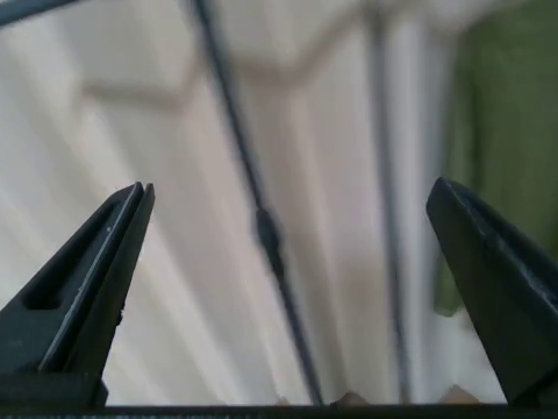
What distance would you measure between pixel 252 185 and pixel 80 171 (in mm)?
348

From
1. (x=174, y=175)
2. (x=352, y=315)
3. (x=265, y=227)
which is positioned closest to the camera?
(x=265, y=227)

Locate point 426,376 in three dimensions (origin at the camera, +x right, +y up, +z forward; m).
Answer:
(0.369, -0.422, 0.972)

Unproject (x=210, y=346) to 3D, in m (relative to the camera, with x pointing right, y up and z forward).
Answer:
(-0.163, -0.323, 0.889)

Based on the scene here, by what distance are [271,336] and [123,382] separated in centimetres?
41.4

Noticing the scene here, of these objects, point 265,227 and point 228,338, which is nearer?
point 265,227

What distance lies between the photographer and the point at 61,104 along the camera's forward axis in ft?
1.801

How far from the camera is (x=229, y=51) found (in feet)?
1.593

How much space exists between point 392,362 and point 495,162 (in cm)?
57.2

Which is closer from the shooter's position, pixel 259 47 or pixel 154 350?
pixel 259 47

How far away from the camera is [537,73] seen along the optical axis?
0.443 metres

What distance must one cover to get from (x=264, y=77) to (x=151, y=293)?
549mm

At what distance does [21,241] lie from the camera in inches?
28.54

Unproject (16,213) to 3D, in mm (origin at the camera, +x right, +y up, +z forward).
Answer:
(-476, -7, 660)

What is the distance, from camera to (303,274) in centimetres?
78.4

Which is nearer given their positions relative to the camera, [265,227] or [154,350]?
[265,227]

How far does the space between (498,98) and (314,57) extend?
0.796ft

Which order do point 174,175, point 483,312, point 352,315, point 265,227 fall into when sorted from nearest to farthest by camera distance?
1. point 483,312
2. point 265,227
3. point 174,175
4. point 352,315

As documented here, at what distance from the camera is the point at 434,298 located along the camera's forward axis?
2.570 feet

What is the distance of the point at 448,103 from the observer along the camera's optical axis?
0.559 metres

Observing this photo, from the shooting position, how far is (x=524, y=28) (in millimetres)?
431

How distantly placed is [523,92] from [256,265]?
0.546 meters

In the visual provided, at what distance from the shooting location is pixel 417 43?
1.609 ft
